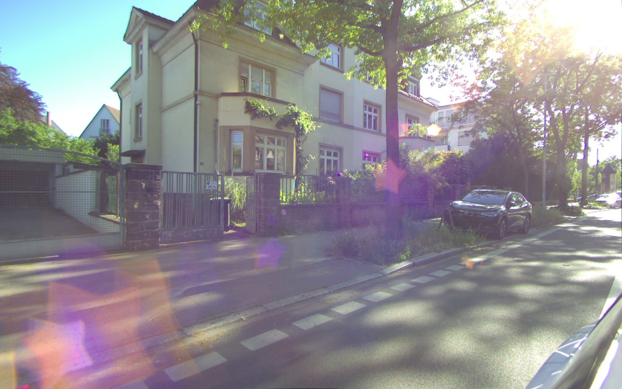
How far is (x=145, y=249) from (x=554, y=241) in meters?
11.6

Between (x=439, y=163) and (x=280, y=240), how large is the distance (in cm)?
1565

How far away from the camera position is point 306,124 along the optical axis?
15.7m

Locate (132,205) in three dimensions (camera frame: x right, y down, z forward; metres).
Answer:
(-3.72, 0.29, 6.86)

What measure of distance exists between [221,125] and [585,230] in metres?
15.1

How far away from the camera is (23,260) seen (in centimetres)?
580

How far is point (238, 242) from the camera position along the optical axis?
8009 millimetres

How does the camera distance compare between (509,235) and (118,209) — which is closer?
(118,209)

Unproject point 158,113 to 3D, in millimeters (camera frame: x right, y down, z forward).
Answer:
(-7445, -3723, 16126)

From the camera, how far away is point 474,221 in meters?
10.7

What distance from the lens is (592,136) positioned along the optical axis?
32272 millimetres

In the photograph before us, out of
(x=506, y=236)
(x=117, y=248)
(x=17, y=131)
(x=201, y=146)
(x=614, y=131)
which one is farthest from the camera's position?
(x=614, y=131)

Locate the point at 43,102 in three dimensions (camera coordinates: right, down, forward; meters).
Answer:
(-32.95, -10.58, 40.25)

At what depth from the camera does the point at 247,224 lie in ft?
33.8

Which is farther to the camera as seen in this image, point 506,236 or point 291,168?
point 291,168

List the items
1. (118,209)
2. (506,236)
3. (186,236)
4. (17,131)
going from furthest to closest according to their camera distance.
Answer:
(17,131) → (506,236) → (118,209) → (186,236)

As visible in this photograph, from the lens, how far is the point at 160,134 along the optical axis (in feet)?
53.0

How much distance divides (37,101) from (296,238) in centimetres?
4407

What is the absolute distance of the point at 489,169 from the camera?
86.9ft

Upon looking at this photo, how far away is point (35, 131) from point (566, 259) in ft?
108

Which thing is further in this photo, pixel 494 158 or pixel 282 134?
pixel 494 158

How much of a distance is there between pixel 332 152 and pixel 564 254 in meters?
12.6

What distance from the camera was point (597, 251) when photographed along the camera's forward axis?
328 inches
